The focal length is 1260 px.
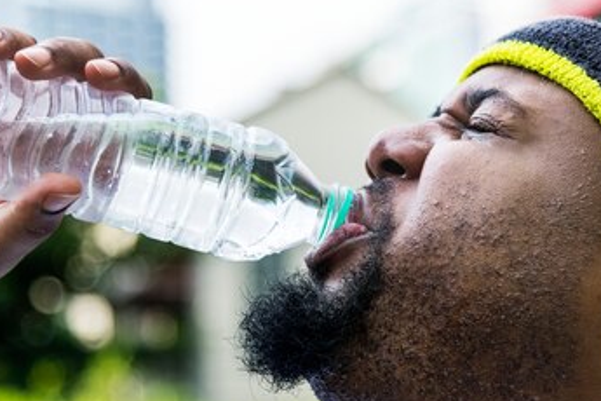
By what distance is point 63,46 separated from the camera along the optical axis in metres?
1.80

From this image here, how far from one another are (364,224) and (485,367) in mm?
295

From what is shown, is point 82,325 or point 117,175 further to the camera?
point 82,325

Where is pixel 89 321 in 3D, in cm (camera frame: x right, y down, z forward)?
(-249, 143, 1482)

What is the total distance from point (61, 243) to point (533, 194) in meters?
12.8

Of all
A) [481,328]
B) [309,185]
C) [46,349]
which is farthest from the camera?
[46,349]

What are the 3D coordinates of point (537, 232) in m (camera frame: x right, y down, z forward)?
(0.31, 0.04, 1.66)

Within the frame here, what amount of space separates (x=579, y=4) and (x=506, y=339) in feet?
31.6

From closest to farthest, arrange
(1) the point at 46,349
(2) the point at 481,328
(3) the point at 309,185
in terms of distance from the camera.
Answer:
(2) the point at 481,328 < (3) the point at 309,185 < (1) the point at 46,349

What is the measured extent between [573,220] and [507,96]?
230mm

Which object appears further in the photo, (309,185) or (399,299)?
(309,185)

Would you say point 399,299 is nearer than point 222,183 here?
Yes

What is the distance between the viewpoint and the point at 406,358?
5.38 ft

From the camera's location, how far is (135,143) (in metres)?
2.08

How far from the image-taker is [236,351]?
189cm

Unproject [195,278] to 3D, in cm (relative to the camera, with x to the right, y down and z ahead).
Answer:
(-138, 102, 1656)

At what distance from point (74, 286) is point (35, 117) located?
1272cm

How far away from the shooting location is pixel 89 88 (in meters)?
1.89

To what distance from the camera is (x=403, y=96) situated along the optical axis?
1511cm

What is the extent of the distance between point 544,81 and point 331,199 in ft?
1.23

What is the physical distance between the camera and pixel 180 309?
16.8 m

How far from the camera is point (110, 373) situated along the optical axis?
38.7ft

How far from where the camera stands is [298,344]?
1704 millimetres
